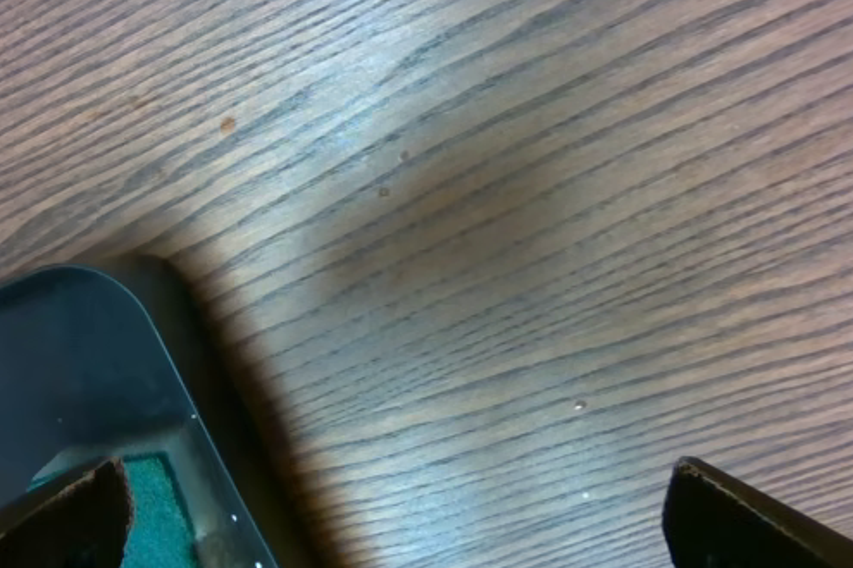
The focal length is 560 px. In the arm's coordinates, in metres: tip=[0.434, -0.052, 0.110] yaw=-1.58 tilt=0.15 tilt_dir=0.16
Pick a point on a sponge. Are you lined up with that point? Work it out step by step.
Sponge: at (159, 525)
Spot straight below the gripper: (404, 291)
Offset right in the picture ≈ -0.087 m
Offset up in the picture ≈ -0.082 m
Picture right, in the arm's axes = (cos(yaw), sin(yaw)) = (cos(-1.58), sin(-1.58)) = (-0.009, -1.000)
Picture up, in the arm's axes = (-sin(yaw), cos(yaw)) = (1.000, -0.009)
Move = offset right × picture right + offset up × picture up = -0.087 × (-0.009, -1.000) + (-0.082) × (1.000, -0.009) = (-0.081, 0.088) m
New position = tip + move = (0.434, -0.052) + (-0.081, 0.088) = (0.353, 0.036) m
Length of the move = √((-0.081)² + 0.088²) = 0.120 m
Lined up (within 0.02 m)? 0.120 ≥ 0.02, so no
